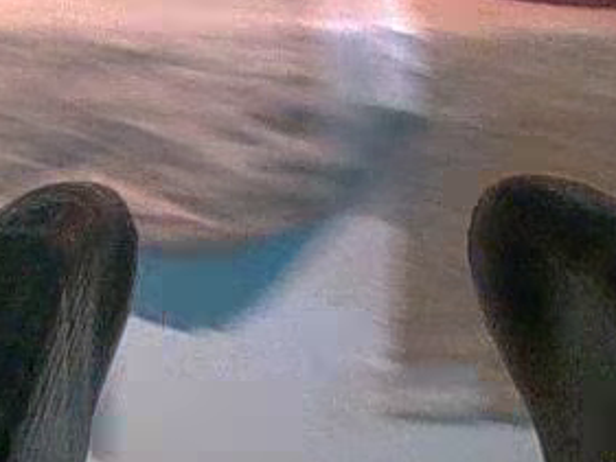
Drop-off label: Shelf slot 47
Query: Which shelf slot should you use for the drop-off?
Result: Slot 47
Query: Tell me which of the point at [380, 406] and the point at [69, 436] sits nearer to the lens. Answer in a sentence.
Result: Measured from the camera, the closer of the point at [380, 406] and the point at [69, 436] is the point at [69, 436].
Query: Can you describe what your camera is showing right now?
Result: I see two dark, rounded gripper fingers, one on each side of the view. Between and beyond them is a blurry scene with a streaky brownish area, a teal patch and a pale greyish-white area. It's too blurred for me to name any objects with confidence.
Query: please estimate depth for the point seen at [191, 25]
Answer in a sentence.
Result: The distance from the camera to the point seen at [191, 25] comes out to 324 millimetres.
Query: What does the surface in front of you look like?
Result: It's a blurry mix of brownish and pale greyish-white areas, and I can't tell exactly what it is.
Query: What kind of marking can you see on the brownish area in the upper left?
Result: Blurry, darker streaks
